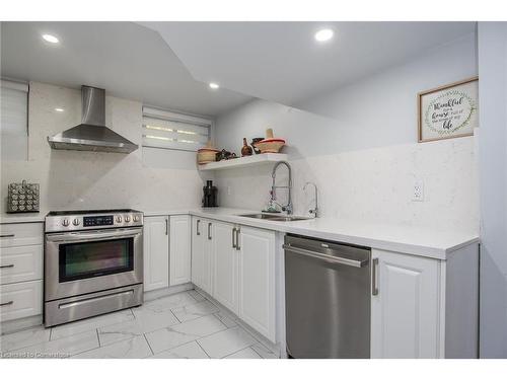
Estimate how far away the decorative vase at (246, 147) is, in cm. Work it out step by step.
Endpoints: (244, 137), (244, 156)
Actual span ≈ 21.6 cm
Apparent span = 156 − 137 = 19 px
Focal length ≈ 250 px
Depth = focal length × actual span ÷ apparent span = 250 × 21.6 ÷ 19 = 284.2 cm
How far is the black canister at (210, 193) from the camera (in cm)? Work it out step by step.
Endpoints: (210, 179), (209, 207)
Actual span ≈ 38.1 cm
Apparent span = √((210 − 209)² + (207 − 179)²) = 28 px
Depth = focal length × actual span ÷ apparent span = 250 × 38.1 ÷ 28 = 340.2 cm
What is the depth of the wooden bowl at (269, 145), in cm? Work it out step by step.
Endpoints: (253, 146), (285, 145)
Actual span ≈ 30.5 cm
Apparent span = √((285 − 253)² + (146 − 145)²) = 32 px
Depth = focal length × actual span ÷ apparent span = 250 × 30.5 ÷ 32 = 238.3 cm
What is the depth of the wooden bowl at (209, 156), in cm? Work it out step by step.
Endpoints: (197, 152), (219, 152)
Actual span ≈ 29.5 cm
Apparent span = 219 − 197 = 22 px
Depth = focal length × actual span ÷ apparent span = 250 × 29.5 ÷ 22 = 335.2 cm
